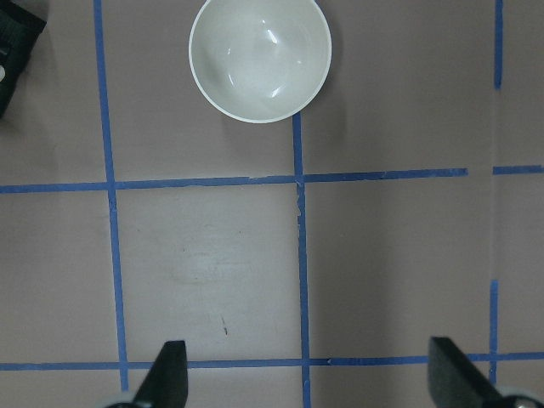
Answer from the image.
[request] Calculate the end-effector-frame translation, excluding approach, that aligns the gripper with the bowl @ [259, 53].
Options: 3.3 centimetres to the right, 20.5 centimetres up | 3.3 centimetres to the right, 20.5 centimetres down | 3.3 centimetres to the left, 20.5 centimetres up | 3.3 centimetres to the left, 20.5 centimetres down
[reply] 3.3 centimetres to the left, 20.5 centimetres up
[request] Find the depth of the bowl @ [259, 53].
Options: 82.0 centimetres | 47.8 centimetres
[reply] 47.8 centimetres
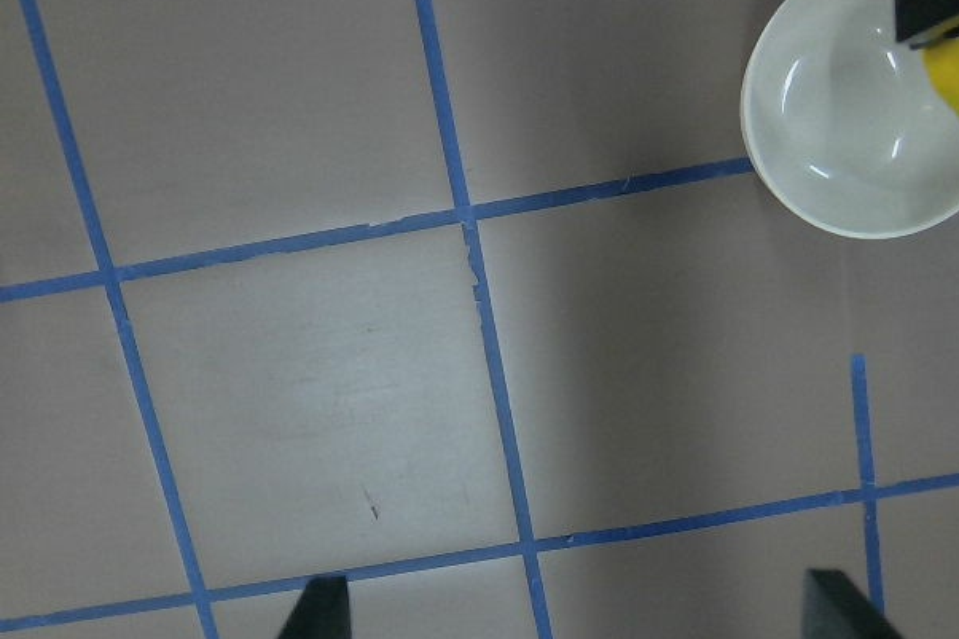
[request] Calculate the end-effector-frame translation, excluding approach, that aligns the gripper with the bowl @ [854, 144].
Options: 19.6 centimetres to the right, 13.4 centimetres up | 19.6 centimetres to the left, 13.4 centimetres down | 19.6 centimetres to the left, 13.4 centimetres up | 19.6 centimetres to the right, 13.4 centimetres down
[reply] 19.6 centimetres to the right, 13.4 centimetres up
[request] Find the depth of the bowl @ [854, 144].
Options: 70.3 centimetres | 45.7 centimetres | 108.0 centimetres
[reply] 45.7 centimetres
